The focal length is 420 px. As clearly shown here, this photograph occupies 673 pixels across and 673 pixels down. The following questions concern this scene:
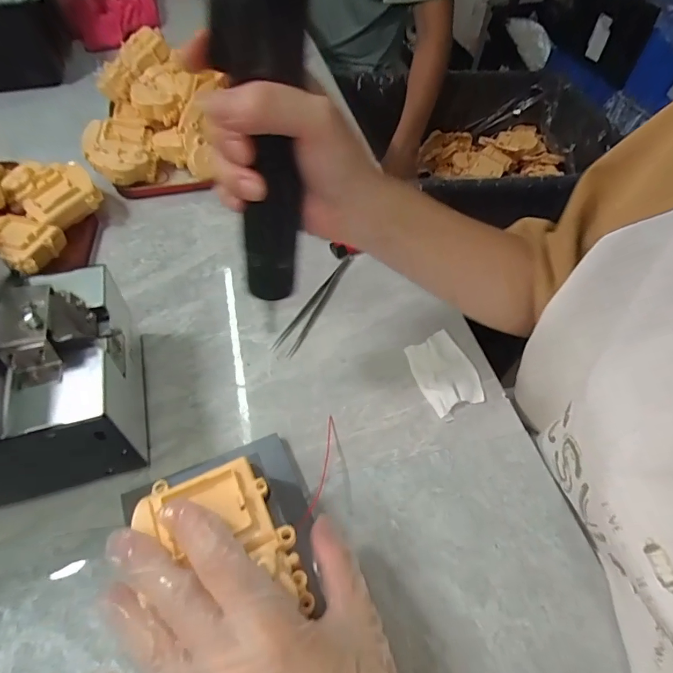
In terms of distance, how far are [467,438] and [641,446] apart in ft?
0.41

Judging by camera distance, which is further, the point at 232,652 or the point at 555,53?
the point at 555,53

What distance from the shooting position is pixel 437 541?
275 mm

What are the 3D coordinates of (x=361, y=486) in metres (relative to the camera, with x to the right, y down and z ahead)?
(0.017, 0.104, 0.294)

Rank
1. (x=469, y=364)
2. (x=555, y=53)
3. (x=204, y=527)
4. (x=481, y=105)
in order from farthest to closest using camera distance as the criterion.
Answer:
1. (x=555, y=53)
2. (x=481, y=105)
3. (x=469, y=364)
4. (x=204, y=527)

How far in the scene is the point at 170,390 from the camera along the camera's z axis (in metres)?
0.33

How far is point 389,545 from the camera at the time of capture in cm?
27.1

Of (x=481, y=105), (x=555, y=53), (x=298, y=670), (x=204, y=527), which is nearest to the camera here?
(x=298, y=670)

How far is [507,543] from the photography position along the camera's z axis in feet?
0.91

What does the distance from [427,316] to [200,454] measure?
22.3cm

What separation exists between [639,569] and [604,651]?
8.7cm

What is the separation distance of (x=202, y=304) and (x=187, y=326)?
0.03 metres

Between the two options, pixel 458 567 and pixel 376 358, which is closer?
pixel 458 567

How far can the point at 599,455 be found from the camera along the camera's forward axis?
225 mm

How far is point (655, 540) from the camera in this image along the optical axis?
0.19m

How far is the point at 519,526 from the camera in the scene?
28.3 cm

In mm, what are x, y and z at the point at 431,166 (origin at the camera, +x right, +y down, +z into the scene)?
(222, -396, 997)

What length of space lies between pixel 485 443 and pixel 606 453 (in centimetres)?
10.1

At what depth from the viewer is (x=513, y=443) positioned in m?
0.32

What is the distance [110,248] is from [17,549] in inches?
11.04

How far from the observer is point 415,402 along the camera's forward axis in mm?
337

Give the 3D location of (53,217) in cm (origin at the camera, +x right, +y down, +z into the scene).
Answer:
(-27.2, -11.4, 40.6)

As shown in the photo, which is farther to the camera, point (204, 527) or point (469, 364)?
point (469, 364)
